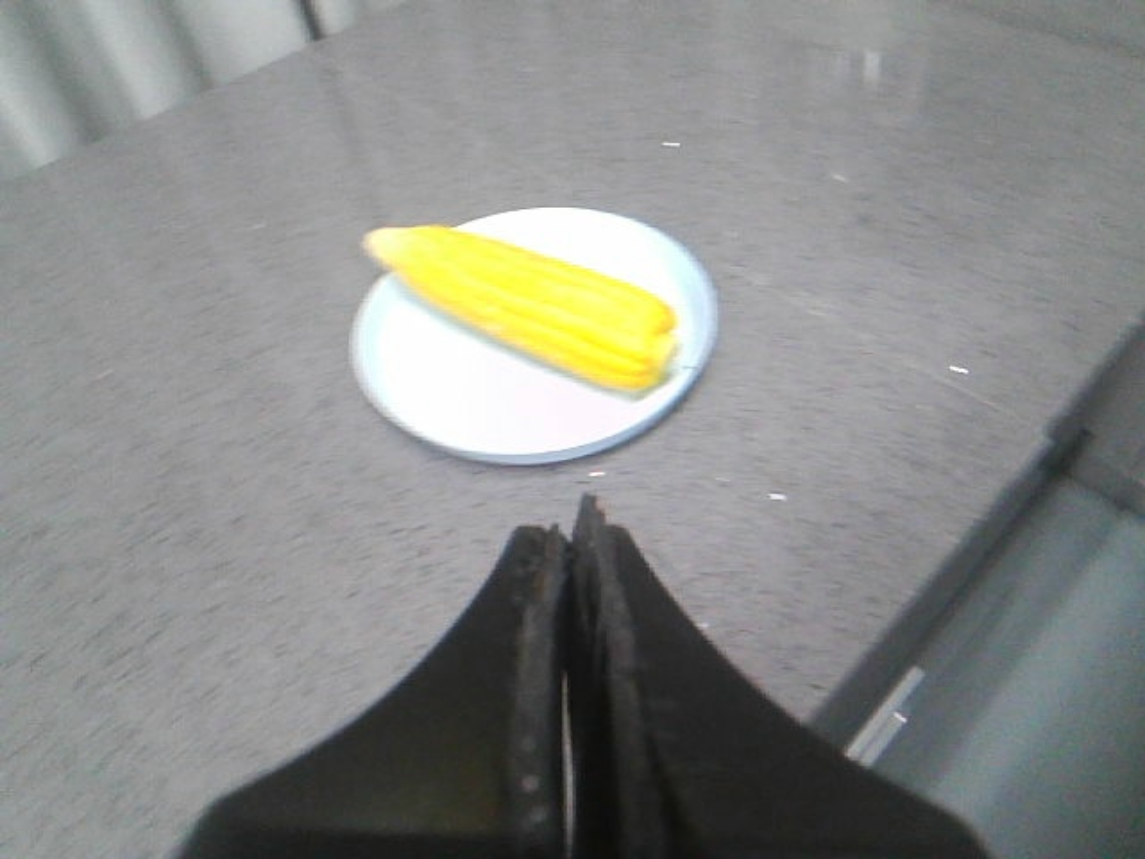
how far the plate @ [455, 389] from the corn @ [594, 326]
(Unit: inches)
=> Approx. 3 inches
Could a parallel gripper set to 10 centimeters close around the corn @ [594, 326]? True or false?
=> True
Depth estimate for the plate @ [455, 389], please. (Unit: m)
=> Approx. 0.44 meters
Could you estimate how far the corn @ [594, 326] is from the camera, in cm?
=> Approx. 40 centimeters
